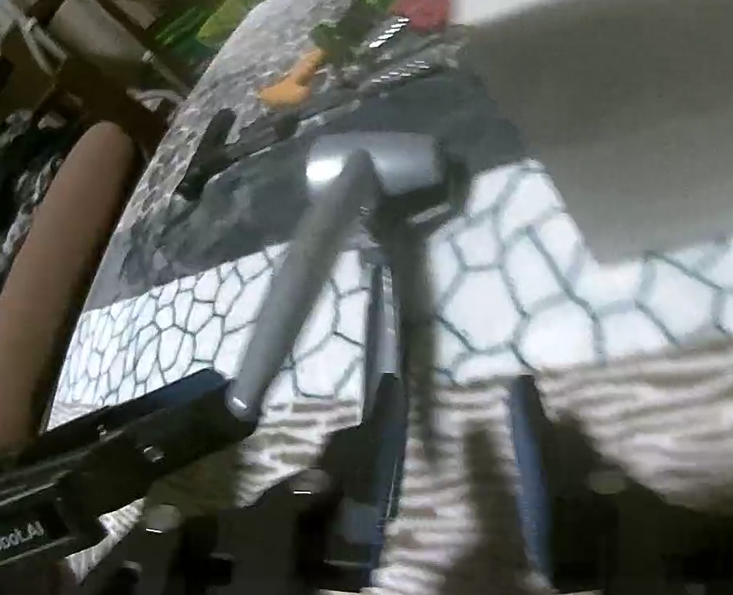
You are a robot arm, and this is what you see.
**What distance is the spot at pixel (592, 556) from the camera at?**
about 63 mm

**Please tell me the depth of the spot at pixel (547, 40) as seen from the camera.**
about 89 mm

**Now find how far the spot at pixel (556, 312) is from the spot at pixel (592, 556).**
about 108 mm

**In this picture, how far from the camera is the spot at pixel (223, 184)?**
about 372 mm

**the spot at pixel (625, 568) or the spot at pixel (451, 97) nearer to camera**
the spot at pixel (625, 568)

